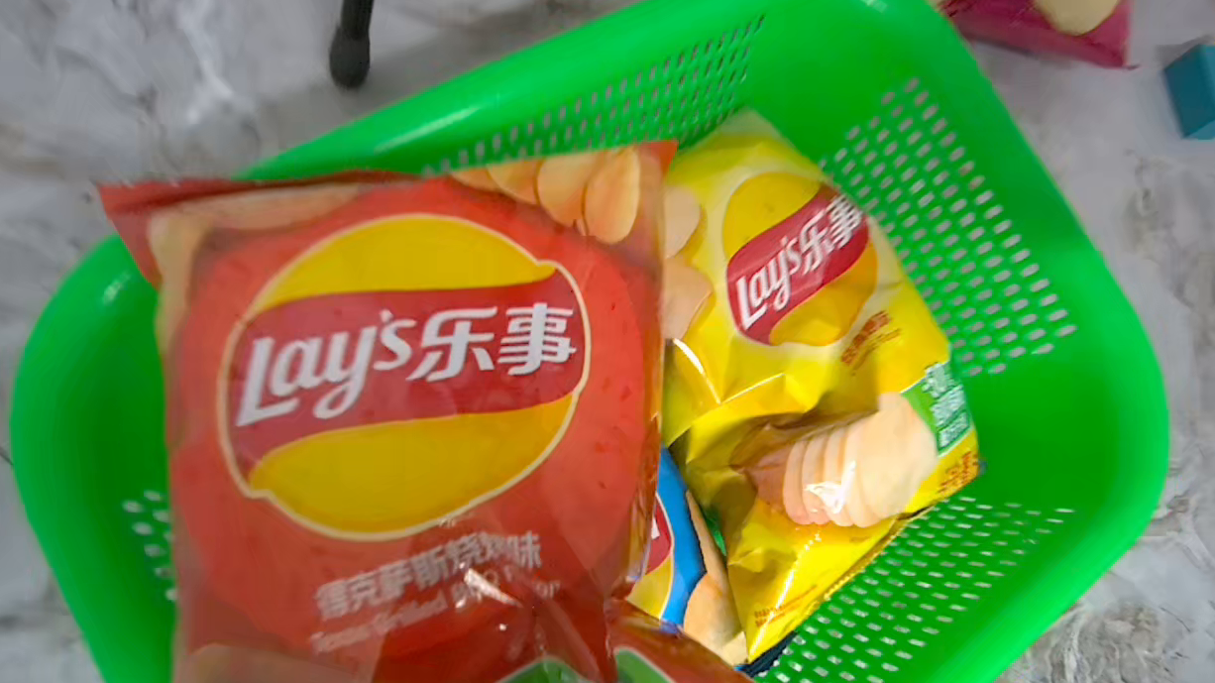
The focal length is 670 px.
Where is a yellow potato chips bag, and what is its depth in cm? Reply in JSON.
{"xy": [816, 416], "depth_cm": 25.9}
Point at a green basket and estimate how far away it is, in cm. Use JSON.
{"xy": [802, 37], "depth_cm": 29.4}
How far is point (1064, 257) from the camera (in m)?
0.277
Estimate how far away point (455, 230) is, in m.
0.163
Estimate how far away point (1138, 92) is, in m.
0.437
